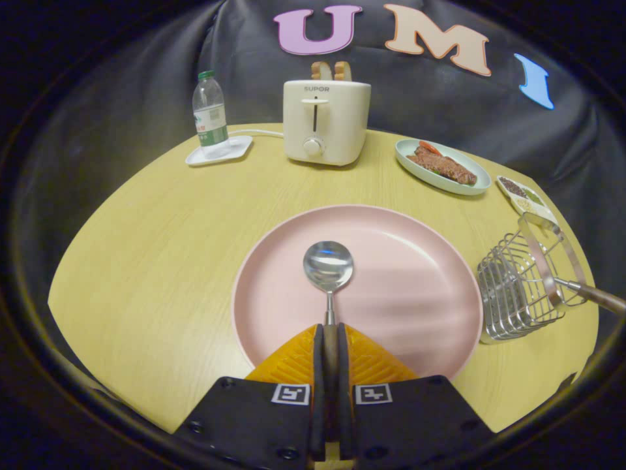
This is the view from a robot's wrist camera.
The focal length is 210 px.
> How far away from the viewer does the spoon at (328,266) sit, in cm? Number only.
18.4
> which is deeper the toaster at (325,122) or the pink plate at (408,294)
toaster
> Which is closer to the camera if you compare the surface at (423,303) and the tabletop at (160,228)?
surface at (423,303)
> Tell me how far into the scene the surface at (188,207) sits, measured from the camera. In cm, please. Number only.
27.8
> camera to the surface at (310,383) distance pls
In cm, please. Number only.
7.1
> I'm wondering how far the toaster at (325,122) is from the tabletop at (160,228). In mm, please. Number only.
294
